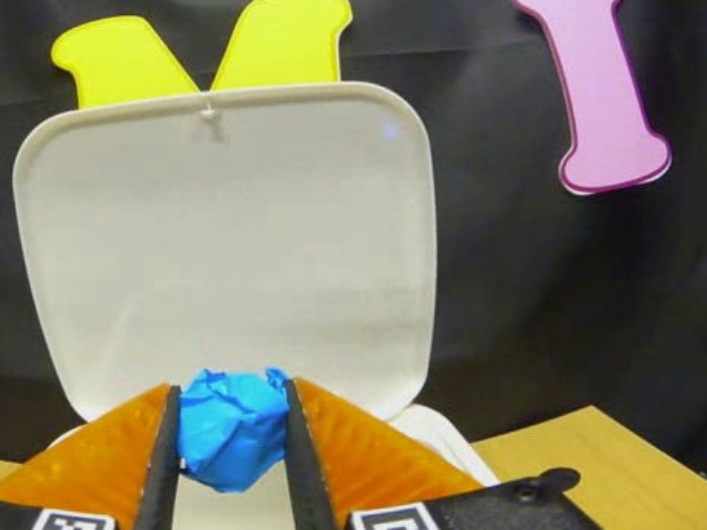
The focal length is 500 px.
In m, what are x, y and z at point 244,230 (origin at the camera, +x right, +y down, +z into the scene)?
(-0.043, -0.015, 0.192)

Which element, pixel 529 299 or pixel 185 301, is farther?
pixel 529 299

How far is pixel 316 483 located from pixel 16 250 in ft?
1.649

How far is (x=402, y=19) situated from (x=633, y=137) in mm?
309

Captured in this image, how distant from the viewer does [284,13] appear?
0.454 m

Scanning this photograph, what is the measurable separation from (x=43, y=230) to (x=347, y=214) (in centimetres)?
12.8

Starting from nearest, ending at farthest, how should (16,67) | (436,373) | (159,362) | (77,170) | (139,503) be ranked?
(139,503) < (77,170) < (159,362) < (16,67) < (436,373)

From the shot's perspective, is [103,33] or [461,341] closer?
[103,33]

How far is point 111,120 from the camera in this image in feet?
0.535

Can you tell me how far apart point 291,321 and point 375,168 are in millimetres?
81

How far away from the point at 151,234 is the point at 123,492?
5.06 inches

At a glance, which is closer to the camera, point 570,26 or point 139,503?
point 139,503

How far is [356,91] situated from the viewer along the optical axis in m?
0.174

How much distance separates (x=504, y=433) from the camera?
59.7 cm

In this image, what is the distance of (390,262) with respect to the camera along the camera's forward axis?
207 mm

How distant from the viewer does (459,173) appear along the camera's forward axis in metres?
0.513

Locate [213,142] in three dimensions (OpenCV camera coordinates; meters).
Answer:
(-0.052, -0.052, 0.174)

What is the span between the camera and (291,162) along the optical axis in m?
0.183

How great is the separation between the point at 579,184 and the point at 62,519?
557mm

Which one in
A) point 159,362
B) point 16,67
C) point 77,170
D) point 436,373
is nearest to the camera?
point 77,170

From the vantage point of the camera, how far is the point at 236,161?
179mm

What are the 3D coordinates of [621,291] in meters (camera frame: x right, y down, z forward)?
(0.325, 0.050, 0.532)

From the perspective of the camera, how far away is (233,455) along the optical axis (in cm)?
12.4
